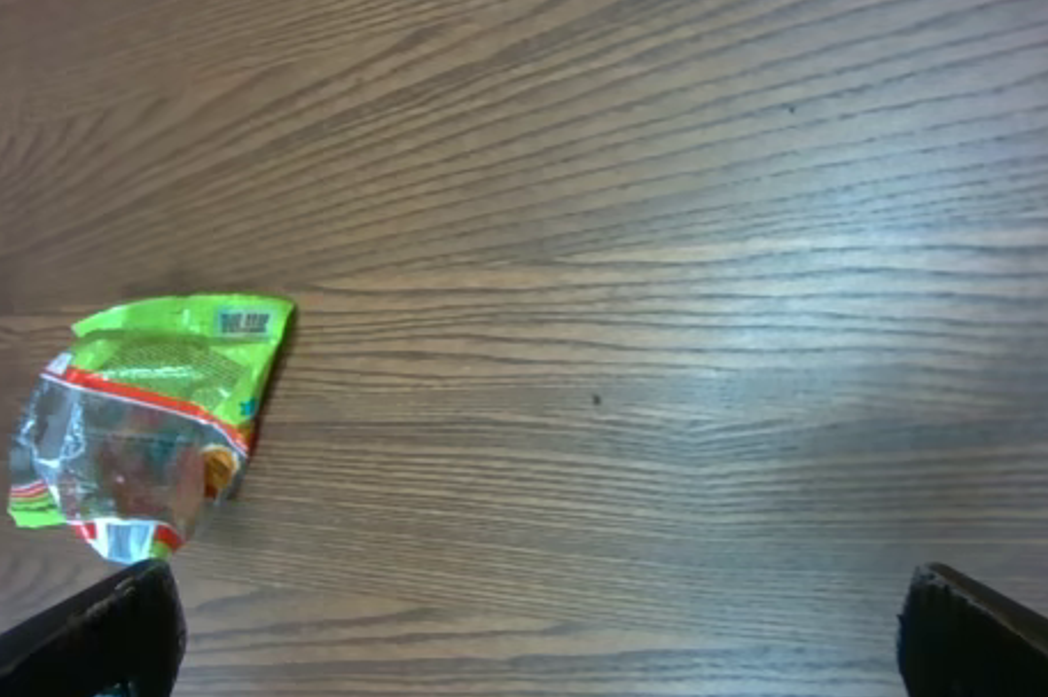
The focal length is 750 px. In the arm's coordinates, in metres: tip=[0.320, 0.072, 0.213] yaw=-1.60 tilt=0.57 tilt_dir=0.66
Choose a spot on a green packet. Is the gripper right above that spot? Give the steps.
Green packet: pixel (134, 439)
Going straight down, the gripper lands at: (750, 418)
Error right in the picture ~ -0.294 m
Error up in the picture ~ -0.020 m
Picture right, in the arm's axes = (cos(yaw), sin(yaw)) = (cos(-1.60), sin(-1.60)) = (-0.029, -1.000)
Picture up, in the arm's axes = (-sin(yaw), cos(yaw)) = (1.000, -0.029)
Move = error right * picture right + error up * picture up = -0.294 * (-0.029, -1.000) + (-0.020) * (1.000, -0.029) = (-0.011, 0.295) m
Target = tip + move = (0.320, 0.072) + (-0.011, 0.295) = (0.309, 0.367) m
Distance to move = sqrt((-0.011)**2 + 0.295**2) = 0.295 m
Lined up (within 0.02 m)? 0.295 >= 0.02, so no
